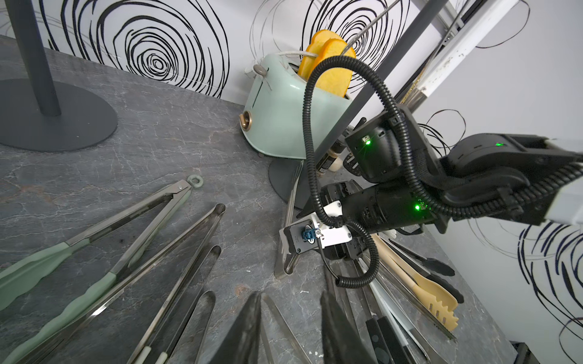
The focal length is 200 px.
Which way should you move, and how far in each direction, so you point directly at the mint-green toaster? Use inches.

left: 1.4, then up: 0.6

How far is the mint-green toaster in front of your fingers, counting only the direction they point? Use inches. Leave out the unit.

13.2

